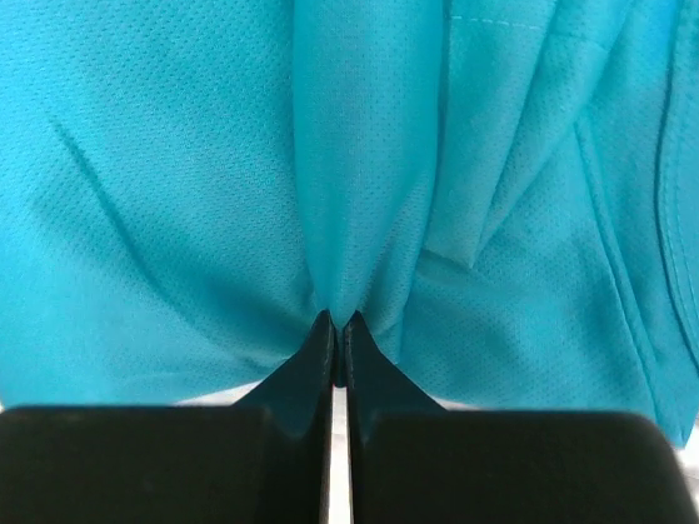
**Estimate the distance between the camera and the point at x=599, y=10.
(A) 7in
(B) 4in**
(B)

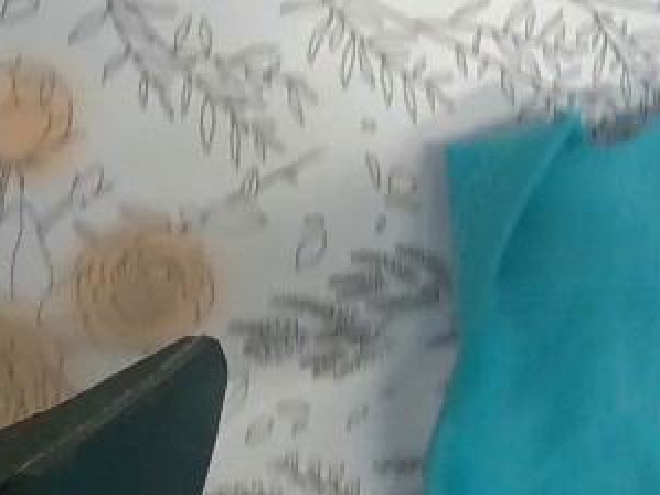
**Estimate the distance between the camera and the point at x=424, y=113.
(A) 7in
(B) 3in
(C) 15in
(D) 33in**
(A)

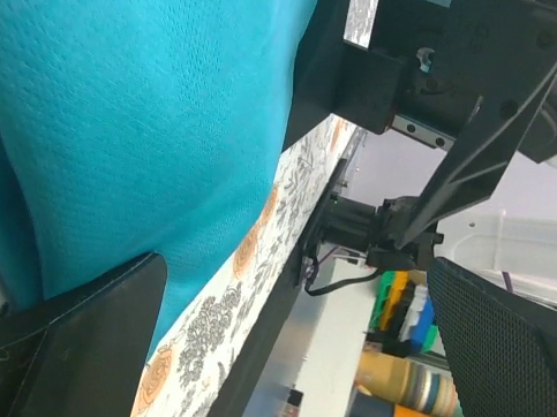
**Estimate the distance between the camera and the point at x=326, y=392.
(A) 159in
(B) 104in**
(B)

